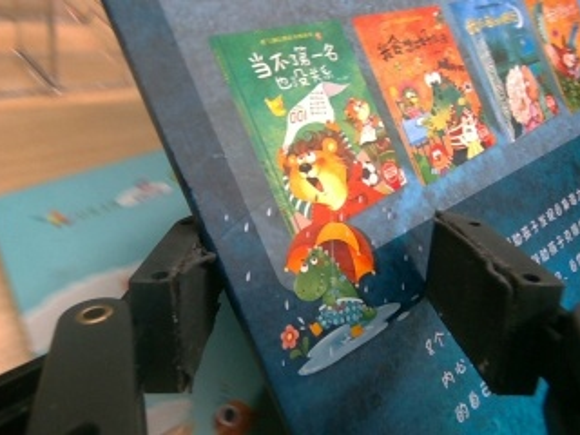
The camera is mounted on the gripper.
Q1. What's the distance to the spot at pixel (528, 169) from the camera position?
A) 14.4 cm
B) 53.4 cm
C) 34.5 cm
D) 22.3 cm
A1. A

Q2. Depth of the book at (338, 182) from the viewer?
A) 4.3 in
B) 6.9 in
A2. A

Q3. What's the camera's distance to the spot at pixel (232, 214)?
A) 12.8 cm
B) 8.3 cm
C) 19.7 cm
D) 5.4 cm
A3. B

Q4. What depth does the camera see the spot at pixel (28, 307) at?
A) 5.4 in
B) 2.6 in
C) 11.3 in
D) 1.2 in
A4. A

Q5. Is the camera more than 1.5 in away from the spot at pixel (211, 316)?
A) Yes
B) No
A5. A

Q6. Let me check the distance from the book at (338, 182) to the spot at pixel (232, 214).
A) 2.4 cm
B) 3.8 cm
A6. B

